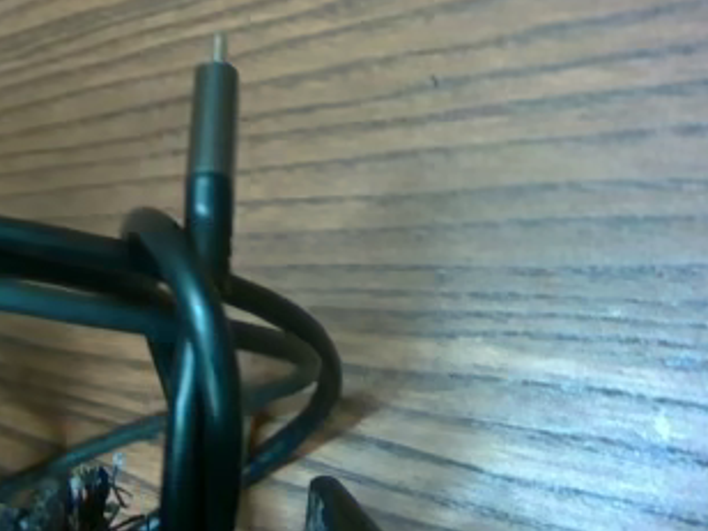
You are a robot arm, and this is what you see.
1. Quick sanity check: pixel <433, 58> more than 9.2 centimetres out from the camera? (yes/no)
yes
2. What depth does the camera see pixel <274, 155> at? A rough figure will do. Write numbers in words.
eighteen centimetres
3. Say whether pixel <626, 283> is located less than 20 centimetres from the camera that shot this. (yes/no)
yes
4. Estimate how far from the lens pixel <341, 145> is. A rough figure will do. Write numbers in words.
eighteen centimetres
